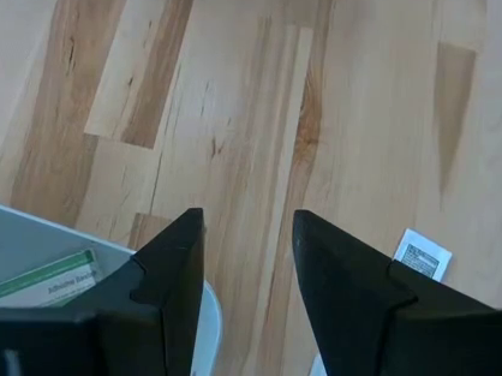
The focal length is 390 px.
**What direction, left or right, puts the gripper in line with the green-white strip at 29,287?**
Going by the photo, left.

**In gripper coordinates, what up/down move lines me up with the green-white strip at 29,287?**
Shift 3.2in down.

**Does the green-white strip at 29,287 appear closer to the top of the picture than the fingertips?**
No.

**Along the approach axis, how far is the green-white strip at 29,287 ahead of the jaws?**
Roughly 3.1in.

